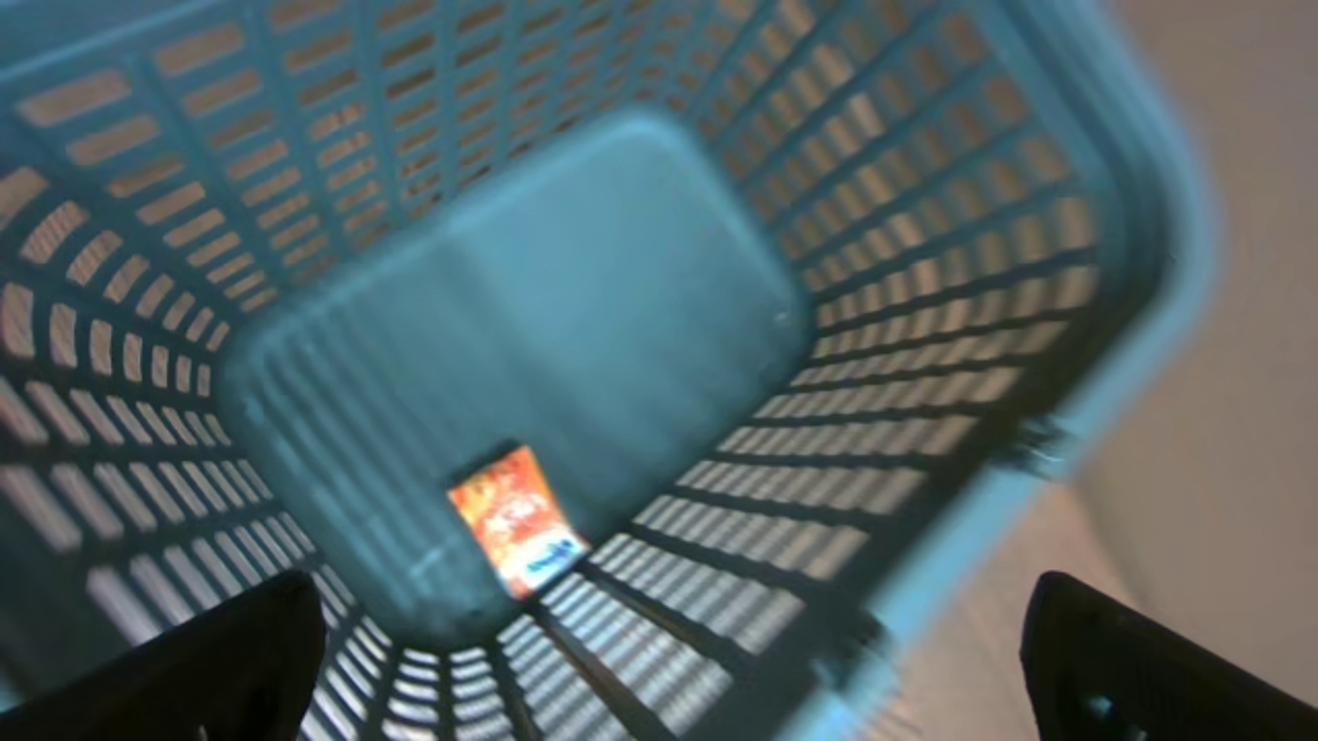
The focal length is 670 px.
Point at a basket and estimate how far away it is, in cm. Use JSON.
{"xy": [756, 250], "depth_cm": 49.4}
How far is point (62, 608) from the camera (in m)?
0.17
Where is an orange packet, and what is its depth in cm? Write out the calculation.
Location: (505, 503)
Opposite edges: (485, 467), (553, 575)
Size in the image = sqrt((553 - 485)^2 + (575 - 467)^2) = 128 px
Real size: about 7.3 cm
Depth = focal length * real size / size in the image = 670 * 7.3 / 128 = 38.2 cm
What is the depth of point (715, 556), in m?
0.31
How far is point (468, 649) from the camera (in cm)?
37.7
